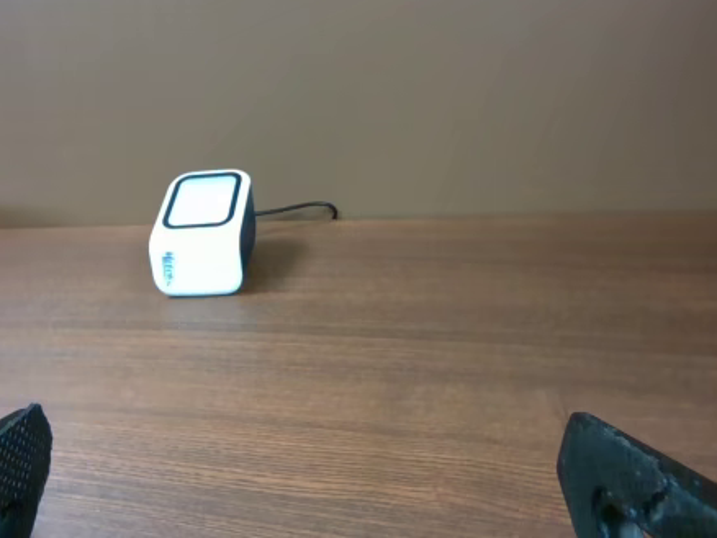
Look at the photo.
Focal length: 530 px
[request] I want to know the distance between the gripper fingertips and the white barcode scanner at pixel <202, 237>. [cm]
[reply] The white barcode scanner at pixel <202, 237> is 41.5 cm away.
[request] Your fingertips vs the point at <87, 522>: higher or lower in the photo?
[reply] The fingertips are higher in the photo.
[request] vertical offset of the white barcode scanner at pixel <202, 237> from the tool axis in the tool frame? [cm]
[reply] The up/down offset of the white barcode scanner at pixel <202, 237> from the tool axis, in the end effector's frame, is 13.2 cm down.
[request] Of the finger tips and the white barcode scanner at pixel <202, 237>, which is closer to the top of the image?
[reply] The white barcode scanner at pixel <202, 237> is closer to the top edge than the finger tips.
